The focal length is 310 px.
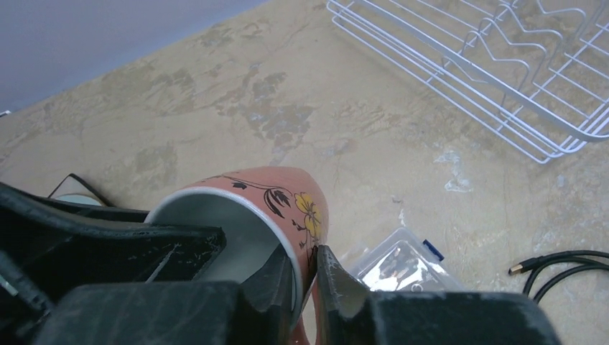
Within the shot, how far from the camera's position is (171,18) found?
56.7 centimetres

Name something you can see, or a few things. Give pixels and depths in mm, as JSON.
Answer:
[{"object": "pink cup", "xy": [280, 194], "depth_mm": 142}]

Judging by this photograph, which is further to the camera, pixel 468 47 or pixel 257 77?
pixel 257 77

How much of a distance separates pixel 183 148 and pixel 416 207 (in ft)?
1.178

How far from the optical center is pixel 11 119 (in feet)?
1.986

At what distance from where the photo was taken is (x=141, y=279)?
5.42 inches

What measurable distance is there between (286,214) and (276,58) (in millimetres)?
448

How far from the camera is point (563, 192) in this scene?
1.169 feet

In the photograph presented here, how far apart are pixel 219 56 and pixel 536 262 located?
55.2cm

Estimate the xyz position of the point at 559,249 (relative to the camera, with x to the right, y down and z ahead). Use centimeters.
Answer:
(27.3, 7.9, 33.7)

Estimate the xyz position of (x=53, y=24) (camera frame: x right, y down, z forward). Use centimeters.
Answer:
(-43.0, -25.4, 51.7)

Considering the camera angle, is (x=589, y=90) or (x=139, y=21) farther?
(x=139, y=21)

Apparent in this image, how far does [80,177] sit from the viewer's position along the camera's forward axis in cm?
51.4

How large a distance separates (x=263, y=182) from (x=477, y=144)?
349 mm

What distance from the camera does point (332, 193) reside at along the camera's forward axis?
0.413 m

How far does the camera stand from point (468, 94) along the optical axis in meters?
0.424

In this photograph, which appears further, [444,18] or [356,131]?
[444,18]

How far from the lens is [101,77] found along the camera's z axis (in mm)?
596
